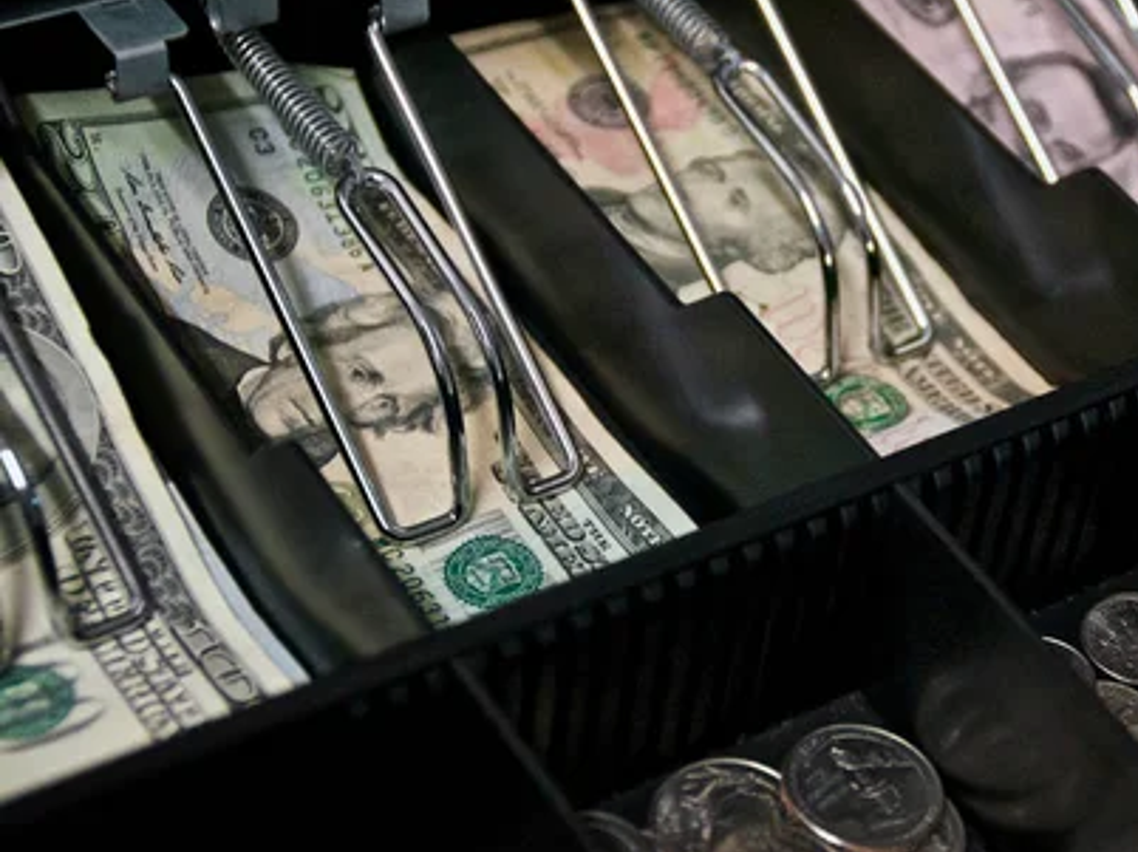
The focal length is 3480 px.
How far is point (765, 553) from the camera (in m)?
0.49
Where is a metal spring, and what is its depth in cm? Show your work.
Pixel: (292, 103)
Edge pixels: (230, 32), (352, 168)
Size in pixels = sqrt((352 - 230)^2 + (168 - 32)^2) = 183 px
Real size: about 2.9 cm
Distance = focal length * real size / size in pixels = 3480 * 2.9 / 183 = 55.1 cm
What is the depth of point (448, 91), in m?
0.58
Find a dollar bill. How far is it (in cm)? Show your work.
Pixel: (346, 335)
Edge pixels: (86, 91), (584, 573)
Size in pixels = sqrt((584 - 86)^2 + (573 - 91)^2) = 693 px
Real size: about 11.2 cm
Distance = focal length * real size / size in pixels = 3480 * 11.2 / 693 = 56.2 cm
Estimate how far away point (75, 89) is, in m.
0.57
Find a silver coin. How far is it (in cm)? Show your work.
Pixel: (861, 791)
Edge pixels: (785, 757), (938, 819)
Size in pixels = sqrt((938 - 785)^2 + (819 - 757)^2) = 165 px
Real size: about 2.4 cm
Distance = focal length * real size / size in pixels = 3480 * 2.4 / 165 = 50.6 cm
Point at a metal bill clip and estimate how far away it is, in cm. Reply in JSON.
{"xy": [377, 239], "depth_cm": 55.6}
